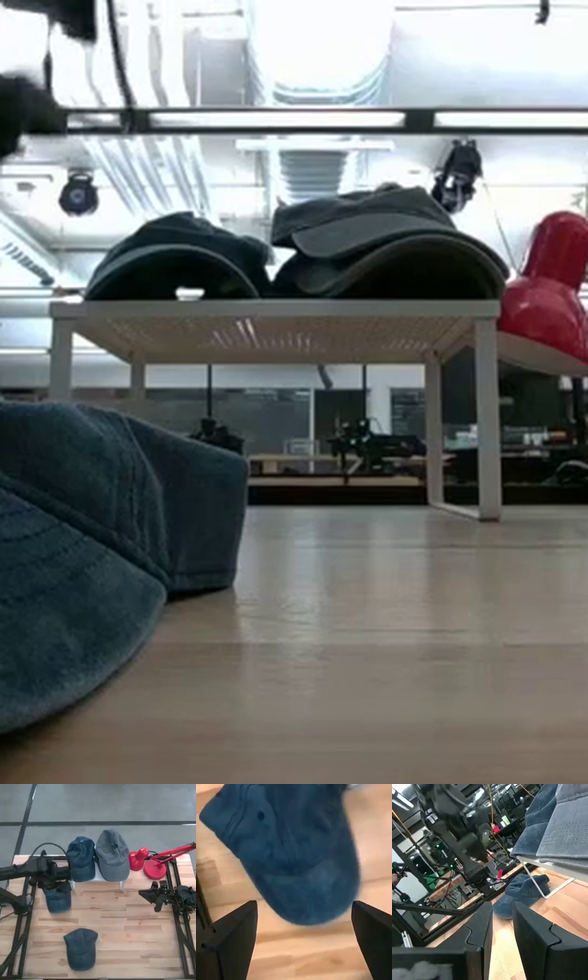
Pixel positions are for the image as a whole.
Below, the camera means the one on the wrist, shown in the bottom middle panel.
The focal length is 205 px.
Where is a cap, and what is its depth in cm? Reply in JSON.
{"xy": [291, 852], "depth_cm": 23.0}
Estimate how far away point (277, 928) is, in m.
0.315
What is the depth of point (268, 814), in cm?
23.1
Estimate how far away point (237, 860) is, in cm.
29.4
